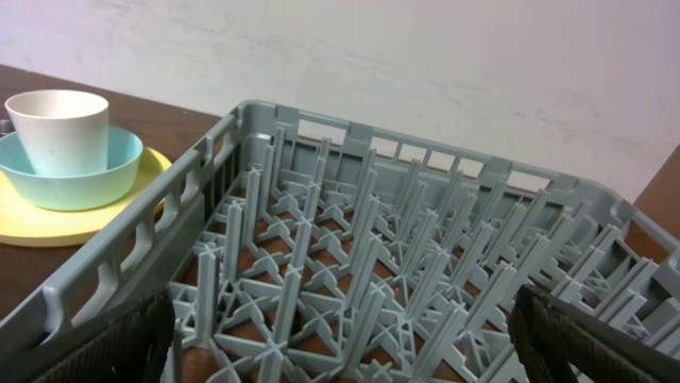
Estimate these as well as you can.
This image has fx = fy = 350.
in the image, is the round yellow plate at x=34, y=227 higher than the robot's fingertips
yes

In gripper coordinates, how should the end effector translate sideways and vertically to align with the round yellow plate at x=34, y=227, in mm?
264 mm left, 81 mm down

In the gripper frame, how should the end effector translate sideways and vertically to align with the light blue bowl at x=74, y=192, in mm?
235 mm left, 57 mm down

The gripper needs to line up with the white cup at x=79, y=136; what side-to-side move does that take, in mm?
237 mm left

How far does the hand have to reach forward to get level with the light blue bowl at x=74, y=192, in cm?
about 20.2 cm

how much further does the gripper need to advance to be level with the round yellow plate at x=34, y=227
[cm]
about 18.3 cm

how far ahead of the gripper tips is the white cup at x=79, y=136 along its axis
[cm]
about 23.0 cm

